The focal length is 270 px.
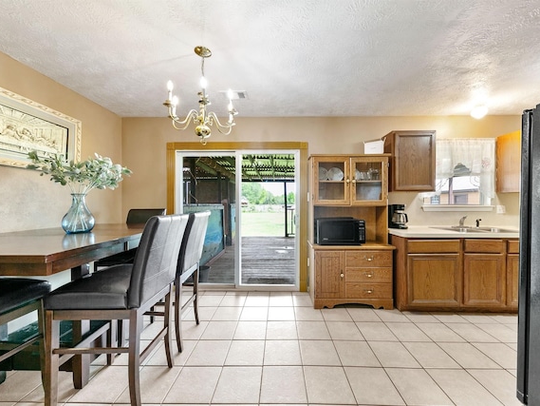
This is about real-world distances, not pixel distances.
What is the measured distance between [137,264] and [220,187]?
454cm

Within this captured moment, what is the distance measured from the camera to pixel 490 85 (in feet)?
8.28

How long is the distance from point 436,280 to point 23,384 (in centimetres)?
347

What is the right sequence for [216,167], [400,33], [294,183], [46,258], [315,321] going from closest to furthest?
[46,258] < [400,33] < [315,321] < [294,183] < [216,167]

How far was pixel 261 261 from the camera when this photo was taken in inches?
216

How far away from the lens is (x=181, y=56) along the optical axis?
2.09 metres

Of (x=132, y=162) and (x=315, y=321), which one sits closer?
(x=315, y=321)

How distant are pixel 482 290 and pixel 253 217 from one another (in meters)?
2.97

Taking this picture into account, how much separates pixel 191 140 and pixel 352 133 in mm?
2110

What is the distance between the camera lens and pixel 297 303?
122 inches

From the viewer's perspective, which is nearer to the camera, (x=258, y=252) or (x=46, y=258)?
(x=46, y=258)

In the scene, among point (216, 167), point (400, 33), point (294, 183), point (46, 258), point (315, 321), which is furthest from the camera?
point (216, 167)

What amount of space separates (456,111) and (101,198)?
4412mm

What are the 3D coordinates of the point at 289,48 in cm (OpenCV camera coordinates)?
(15, -112, 195)

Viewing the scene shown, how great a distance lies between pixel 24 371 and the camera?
6.13ft

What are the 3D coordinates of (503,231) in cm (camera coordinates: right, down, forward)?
(260, 32, 295)

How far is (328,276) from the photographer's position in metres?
2.95

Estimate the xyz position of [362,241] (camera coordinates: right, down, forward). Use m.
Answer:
(1.04, 0.43, 3.01)

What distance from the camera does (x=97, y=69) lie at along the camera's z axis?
7.64ft

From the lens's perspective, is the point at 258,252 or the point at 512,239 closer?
the point at 512,239

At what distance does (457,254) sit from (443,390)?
1543 millimetres

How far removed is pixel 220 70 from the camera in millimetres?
2287

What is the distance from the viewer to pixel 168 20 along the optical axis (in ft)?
5.51
